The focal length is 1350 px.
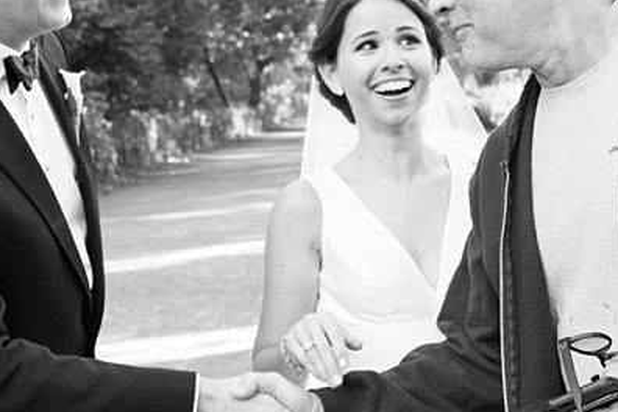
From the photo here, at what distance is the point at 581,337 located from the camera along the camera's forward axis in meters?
2.44

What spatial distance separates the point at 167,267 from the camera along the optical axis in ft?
48.5

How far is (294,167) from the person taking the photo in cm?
3021

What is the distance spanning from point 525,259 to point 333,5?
160 cm

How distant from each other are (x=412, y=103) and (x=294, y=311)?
709mm

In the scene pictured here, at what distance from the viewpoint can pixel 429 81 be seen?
13.3ft

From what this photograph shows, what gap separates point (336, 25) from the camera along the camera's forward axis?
4.04m

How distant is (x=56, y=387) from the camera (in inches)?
114

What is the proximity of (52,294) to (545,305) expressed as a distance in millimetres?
1122

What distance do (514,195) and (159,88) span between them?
97.8 ft

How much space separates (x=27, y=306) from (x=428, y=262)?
1396mm

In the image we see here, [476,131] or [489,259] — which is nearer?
[489,259]

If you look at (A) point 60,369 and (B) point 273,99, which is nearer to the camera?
(A) point 60,369

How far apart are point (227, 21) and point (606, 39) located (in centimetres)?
3522

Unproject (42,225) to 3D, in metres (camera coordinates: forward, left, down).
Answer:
(3.00, 0.58, 0.04)

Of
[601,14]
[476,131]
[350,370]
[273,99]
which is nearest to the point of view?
[601,14]

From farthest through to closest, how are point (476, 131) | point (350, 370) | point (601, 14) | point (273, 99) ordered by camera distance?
1. point (273, 99)
2. point (476, 131)
3. point (350, 370)
4. point (601, 14)

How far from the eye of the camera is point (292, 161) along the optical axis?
33463mm

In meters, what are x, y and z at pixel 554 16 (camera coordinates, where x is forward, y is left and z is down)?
(2.67, -0.49, -0.38)

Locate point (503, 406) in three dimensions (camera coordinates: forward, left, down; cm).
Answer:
(312, -45, 47)

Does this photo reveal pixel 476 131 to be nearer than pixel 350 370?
No

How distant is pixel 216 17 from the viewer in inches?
1339

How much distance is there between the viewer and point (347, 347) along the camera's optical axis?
3.34 m
